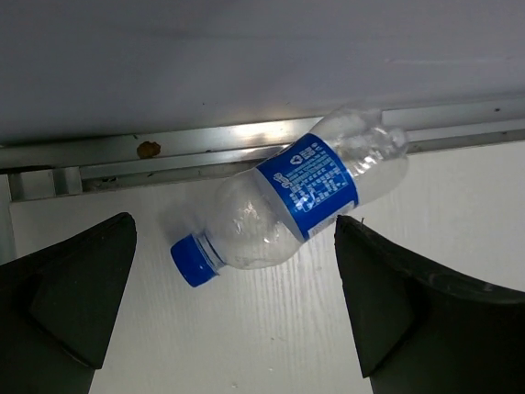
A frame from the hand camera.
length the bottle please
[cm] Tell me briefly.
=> The real-world length of the bottle comes to approximately 16.2 cm.
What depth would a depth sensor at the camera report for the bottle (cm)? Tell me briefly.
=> Looking through the camera, the bottle is about 20.4 cm away.
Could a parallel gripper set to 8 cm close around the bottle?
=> Yep
